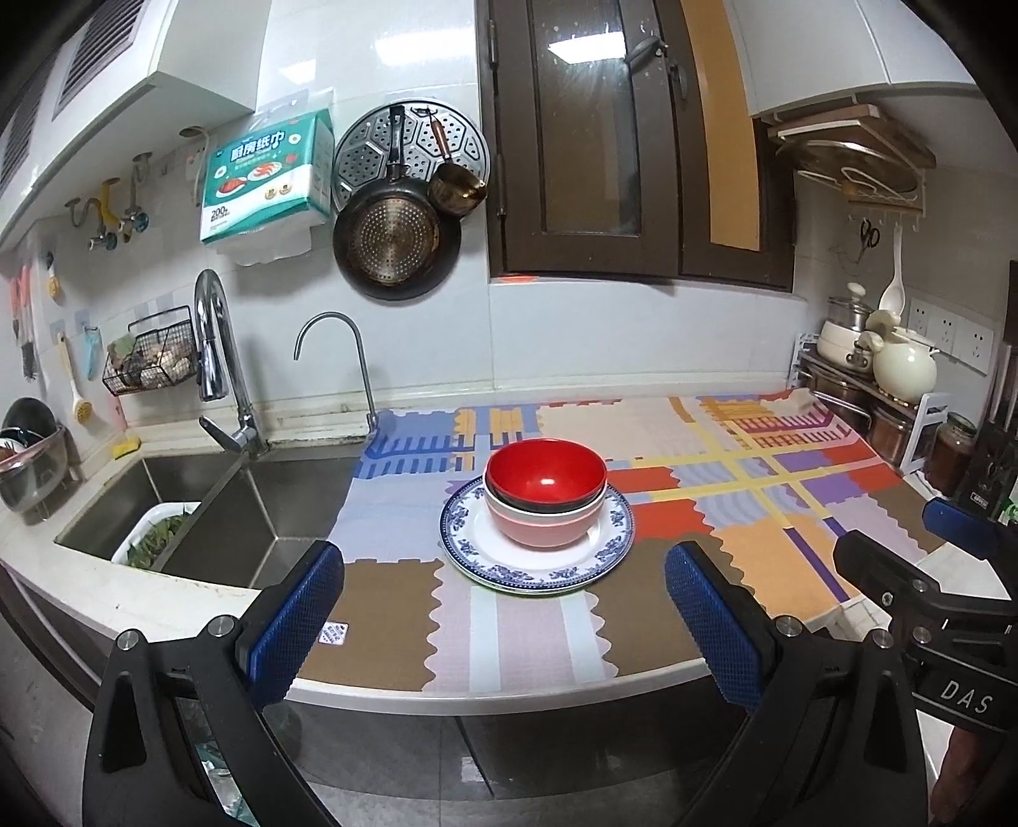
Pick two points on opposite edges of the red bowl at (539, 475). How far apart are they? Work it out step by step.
Real size ≈ 12.3 cm
Opposite edges: (485, 475), (606, 475)
Size in the image = 606 − 485 = 121 px
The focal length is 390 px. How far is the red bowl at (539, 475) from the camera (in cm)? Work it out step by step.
Depth = focal length × real size / size in the image = 390 × 12.3 / 121 = 39.6 cm
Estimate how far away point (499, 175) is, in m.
0.618
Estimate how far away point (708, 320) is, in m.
0.712
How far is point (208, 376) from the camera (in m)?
0.407
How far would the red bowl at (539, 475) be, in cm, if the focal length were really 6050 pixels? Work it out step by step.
Depth = focal length × real size / size in the image = 6050 × 12.3 / 121 = 615.0 cm
